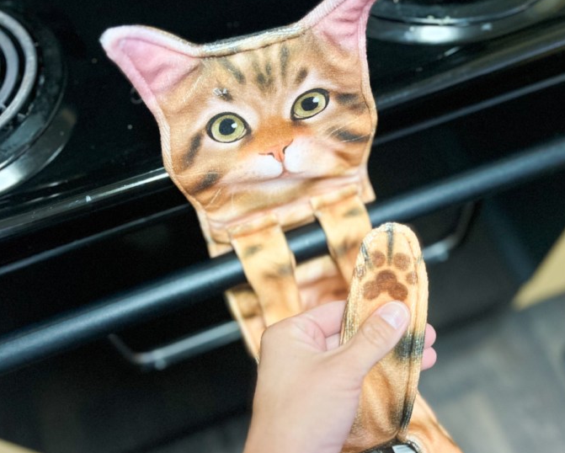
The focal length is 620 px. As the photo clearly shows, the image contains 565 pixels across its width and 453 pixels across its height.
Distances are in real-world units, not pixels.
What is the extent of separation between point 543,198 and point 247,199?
1.26 feet

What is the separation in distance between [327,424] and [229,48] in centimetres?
21

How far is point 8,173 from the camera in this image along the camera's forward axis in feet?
1.36

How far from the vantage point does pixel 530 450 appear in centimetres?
99

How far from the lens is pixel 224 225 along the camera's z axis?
426 millimetres

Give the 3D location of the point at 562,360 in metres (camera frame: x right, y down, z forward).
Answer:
(0.48, 0.23, 1.05)

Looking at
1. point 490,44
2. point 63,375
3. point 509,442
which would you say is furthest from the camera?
point 509,442

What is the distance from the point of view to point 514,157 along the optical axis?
47 cm

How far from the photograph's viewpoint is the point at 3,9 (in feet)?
1.64

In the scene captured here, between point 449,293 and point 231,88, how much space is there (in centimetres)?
54

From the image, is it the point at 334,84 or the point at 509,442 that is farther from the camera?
the point at 509,442

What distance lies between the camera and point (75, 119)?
436 millimetres

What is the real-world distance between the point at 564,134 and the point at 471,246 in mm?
218

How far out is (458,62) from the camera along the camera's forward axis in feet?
1.42

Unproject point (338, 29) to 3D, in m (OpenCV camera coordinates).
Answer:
(0.03, -0.11, 0.35)

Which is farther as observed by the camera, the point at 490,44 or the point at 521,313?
the point at 521,313

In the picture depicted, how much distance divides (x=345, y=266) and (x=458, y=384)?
70 centimetres

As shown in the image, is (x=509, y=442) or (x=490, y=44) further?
(x=509, y=442)

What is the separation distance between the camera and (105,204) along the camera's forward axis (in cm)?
40

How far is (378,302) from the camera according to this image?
13.9 inches

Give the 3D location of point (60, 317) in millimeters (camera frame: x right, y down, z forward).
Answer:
(-153, 63, 424)

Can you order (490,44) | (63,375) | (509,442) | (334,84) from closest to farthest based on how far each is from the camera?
1. (334,84)
2. (490,44)
3. (63,375)
4. (509,442)

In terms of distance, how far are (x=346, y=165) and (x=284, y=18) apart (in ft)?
0.45
